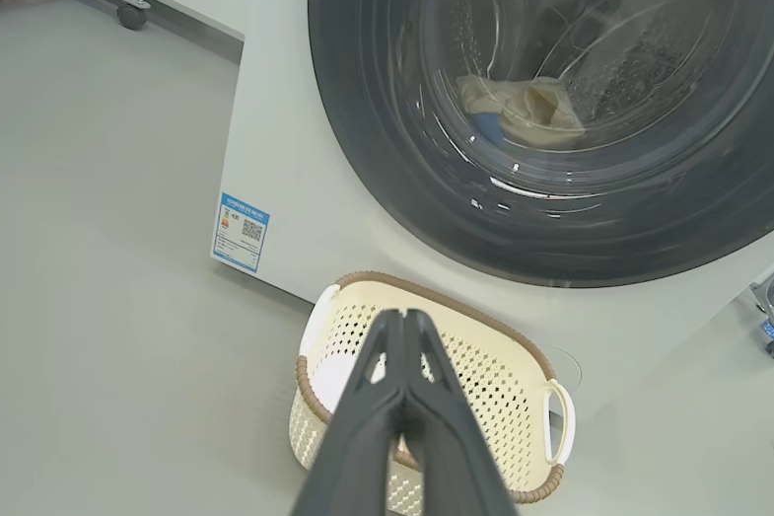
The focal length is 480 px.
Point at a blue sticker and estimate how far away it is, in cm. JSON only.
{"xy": [242, 219], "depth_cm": 59.8}
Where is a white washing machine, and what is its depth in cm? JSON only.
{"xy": [571, 99], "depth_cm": 50.5}
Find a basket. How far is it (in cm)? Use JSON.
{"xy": [501, 365], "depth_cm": 59.7}
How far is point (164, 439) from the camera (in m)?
0.481
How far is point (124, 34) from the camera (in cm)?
108.4
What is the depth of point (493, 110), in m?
0.518
